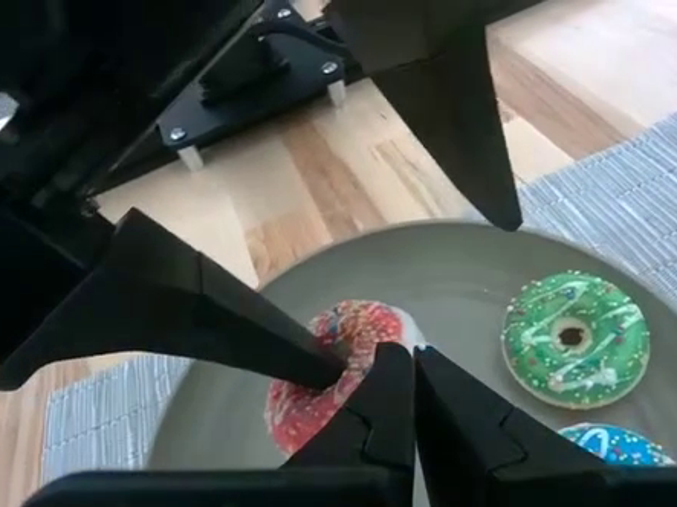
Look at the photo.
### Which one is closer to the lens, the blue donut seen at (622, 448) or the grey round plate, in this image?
The blue donut

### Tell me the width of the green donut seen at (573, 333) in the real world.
Around 4.8 centimetres

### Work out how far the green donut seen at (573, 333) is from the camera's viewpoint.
Around 17.5 centimetres

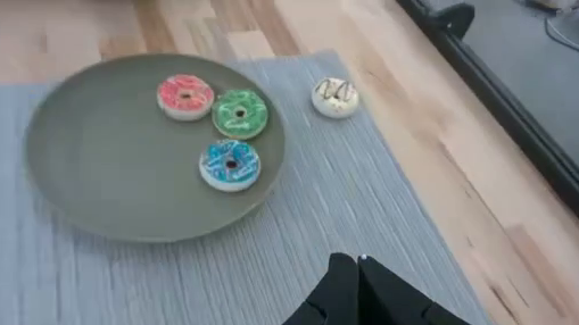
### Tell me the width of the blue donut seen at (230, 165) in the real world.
Around 4.8 centimetres

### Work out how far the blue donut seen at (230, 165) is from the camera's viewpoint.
Around 31.2 centimetres

